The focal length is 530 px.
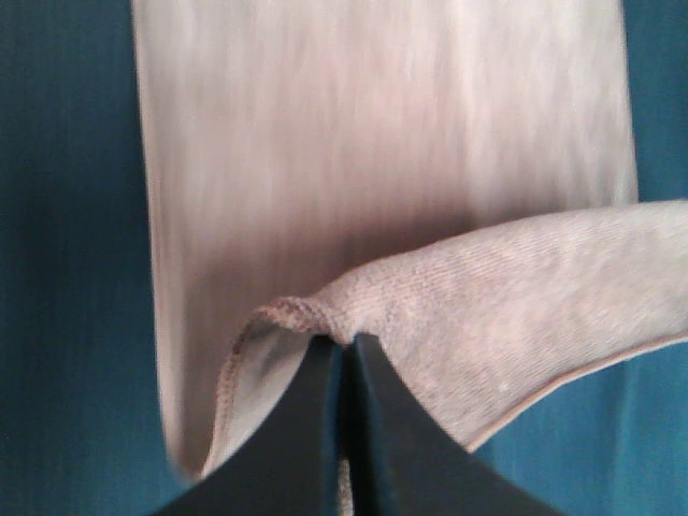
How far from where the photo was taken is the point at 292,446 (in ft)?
0.245

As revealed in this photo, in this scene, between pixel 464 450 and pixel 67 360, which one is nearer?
pixel 464 450

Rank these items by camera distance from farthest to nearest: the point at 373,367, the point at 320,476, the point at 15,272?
the point at 15,272 > the point at 373,367 > the point at 320,476

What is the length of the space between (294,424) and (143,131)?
0.483 feet

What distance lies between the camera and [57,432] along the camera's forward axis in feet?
0.592

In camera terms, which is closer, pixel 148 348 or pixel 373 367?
pixel 373 367

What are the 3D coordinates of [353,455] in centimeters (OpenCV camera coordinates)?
(0.2, 4.2, 10.1)

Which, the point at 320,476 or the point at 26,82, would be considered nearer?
the point at 320,476

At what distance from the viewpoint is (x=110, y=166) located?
0.193 meters

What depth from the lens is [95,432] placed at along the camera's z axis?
18.7cm

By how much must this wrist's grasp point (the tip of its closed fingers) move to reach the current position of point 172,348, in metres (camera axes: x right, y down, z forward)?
(-0.063, 0.011, 0.076)

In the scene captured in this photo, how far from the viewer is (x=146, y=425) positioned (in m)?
0.196

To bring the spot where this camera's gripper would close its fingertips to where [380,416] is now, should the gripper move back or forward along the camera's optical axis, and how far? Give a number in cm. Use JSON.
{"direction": "back", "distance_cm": 3.8}

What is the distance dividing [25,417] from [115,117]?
0.350 feet

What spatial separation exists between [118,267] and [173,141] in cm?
5.0

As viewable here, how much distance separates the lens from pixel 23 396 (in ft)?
0.577

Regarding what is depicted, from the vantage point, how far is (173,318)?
0.648ft

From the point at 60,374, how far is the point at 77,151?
0.077m

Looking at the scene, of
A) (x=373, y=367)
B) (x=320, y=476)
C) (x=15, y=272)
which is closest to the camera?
(x=320, y=476)

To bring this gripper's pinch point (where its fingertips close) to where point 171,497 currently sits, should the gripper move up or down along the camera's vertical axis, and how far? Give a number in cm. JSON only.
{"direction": "down", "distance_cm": 6.6}

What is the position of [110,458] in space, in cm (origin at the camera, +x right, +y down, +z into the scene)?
(-8.2, 7.9, 18.9)

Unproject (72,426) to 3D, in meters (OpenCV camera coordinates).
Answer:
(-0.092, 0.066, 0.183)

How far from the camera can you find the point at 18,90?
179 mm

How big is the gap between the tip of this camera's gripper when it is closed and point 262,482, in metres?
0.056

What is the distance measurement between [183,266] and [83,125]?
2.38 inches

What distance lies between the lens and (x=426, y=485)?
0.213ft

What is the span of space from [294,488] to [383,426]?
2.0 cm
